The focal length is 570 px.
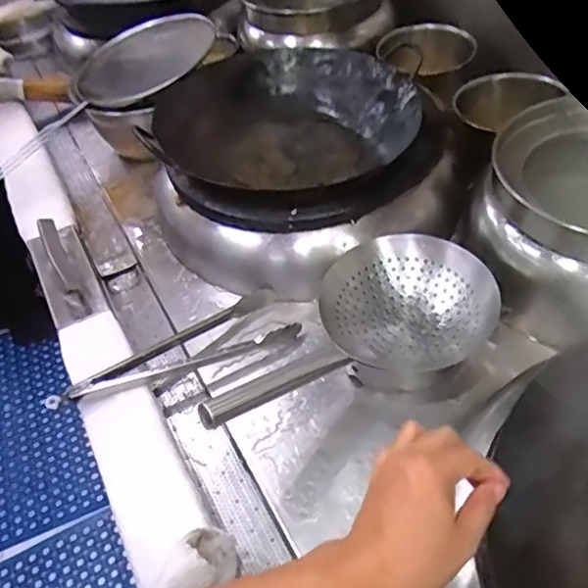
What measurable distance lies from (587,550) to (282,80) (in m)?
0.886

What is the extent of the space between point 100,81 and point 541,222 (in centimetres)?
90.7

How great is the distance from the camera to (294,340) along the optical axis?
847mm

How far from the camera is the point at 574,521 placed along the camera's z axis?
52.7cm

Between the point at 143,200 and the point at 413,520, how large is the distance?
888 mm

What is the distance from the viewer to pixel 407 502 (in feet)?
1.270

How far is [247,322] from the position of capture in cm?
89.3

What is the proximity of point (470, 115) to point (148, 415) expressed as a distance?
769 mm

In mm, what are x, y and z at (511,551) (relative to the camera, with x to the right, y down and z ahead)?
(191, 226, 503)

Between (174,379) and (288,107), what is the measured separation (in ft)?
1.871

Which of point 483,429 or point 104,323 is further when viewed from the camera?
point 104,323

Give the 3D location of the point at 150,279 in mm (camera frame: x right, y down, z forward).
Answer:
(-248, -25, 986)

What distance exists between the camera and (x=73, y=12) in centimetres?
145.9

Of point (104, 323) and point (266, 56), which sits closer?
point (104, 323)

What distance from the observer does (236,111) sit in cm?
107.5

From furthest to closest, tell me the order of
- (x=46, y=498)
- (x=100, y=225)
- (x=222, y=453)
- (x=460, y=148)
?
1. (x=46, y=498)
2. (x=100, y=225)
3. (x=460, y=148)
4. (x=222, y=453)

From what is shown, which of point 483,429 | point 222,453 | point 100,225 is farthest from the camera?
point 100,225

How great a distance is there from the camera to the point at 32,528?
148.9 cm

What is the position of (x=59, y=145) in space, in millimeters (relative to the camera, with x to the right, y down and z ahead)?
(-510, -323, 1242)

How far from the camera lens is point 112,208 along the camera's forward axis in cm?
111.5

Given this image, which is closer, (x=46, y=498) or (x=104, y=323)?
(x=104, y=323)

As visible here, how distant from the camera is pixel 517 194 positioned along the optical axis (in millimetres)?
809

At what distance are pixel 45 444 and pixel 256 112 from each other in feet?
3.848
